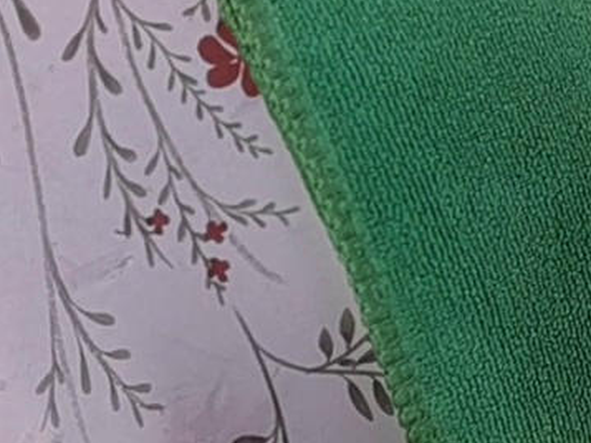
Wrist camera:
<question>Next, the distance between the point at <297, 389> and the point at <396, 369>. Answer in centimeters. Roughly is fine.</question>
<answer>That's roughly 2 cm.</answer>
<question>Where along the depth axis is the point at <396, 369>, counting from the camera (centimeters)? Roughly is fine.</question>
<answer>Depth: 9 cm.</answer>
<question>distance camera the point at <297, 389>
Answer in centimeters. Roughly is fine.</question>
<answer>About 10 cm.</answer>
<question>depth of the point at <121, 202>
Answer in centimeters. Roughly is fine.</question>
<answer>The depth is 9 cm.</answer>
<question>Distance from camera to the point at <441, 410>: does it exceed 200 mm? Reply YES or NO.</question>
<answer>NO</answer>
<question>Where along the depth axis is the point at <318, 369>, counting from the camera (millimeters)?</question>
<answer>Somewhere near 96 mm.</answer>
